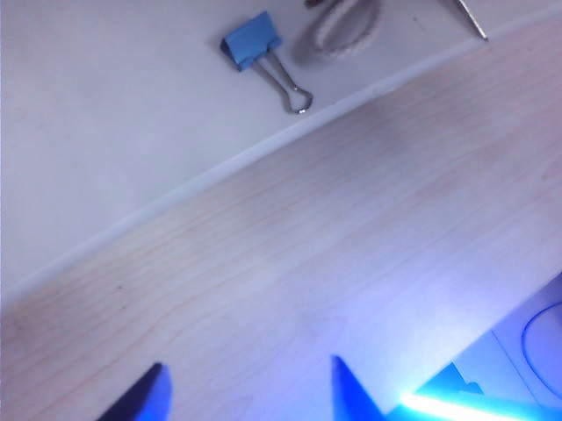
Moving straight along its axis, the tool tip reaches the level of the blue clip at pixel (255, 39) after 5.4 inches.
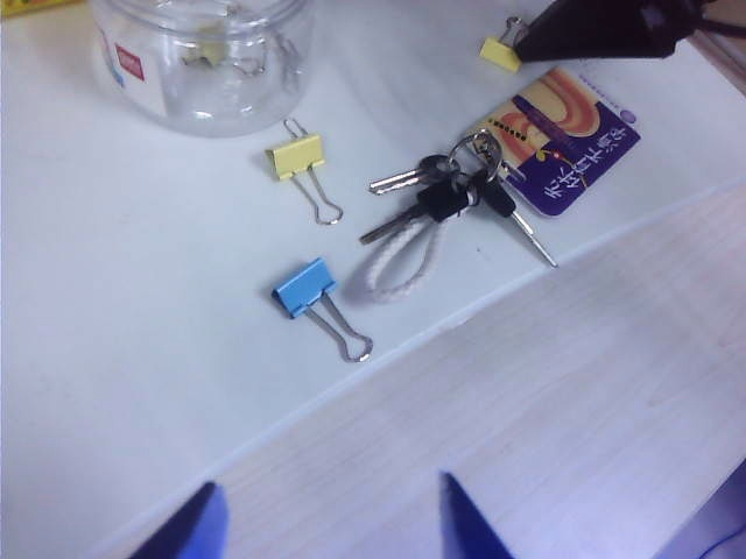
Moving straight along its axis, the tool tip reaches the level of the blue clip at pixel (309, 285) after 5.3 inches.
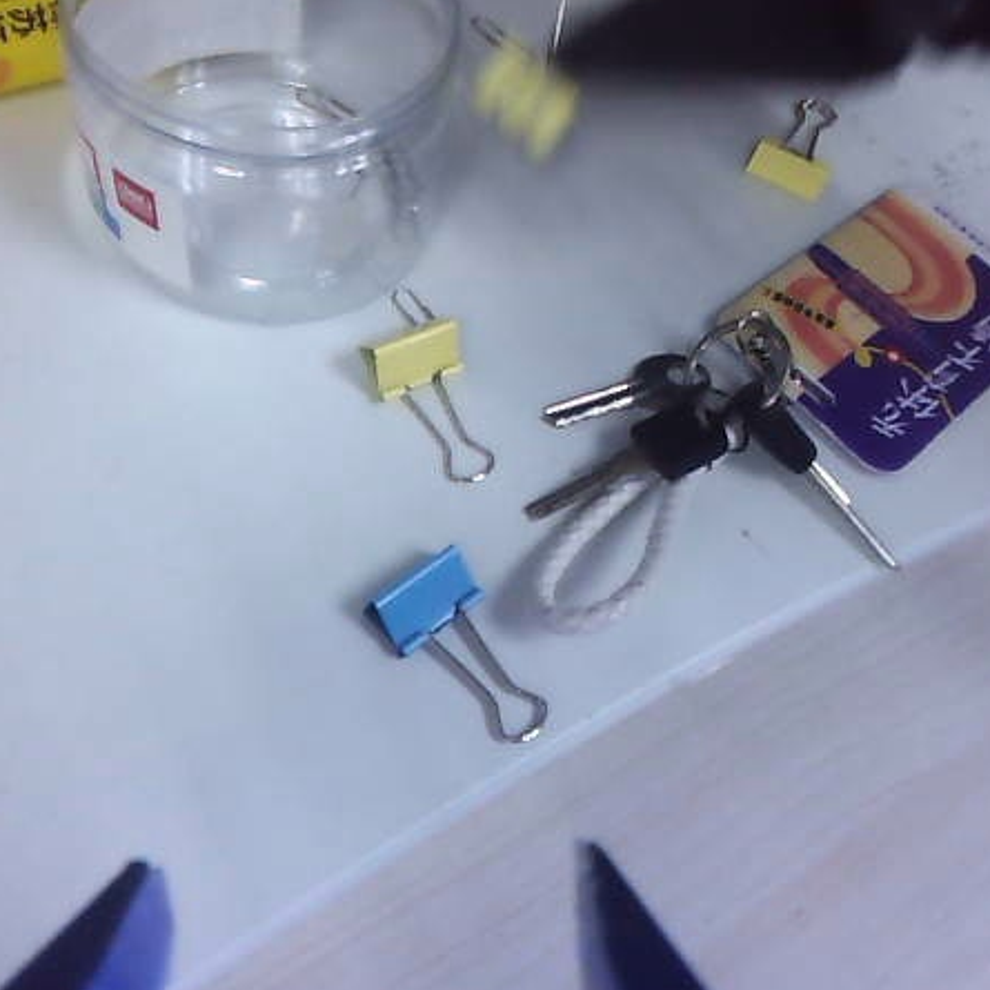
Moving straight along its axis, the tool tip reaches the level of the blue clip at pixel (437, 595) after 5.2 inches.
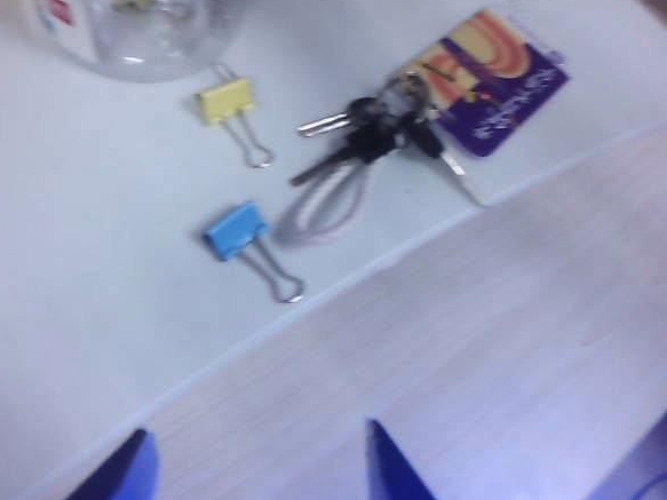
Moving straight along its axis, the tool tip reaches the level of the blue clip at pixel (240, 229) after 5.4 inches.
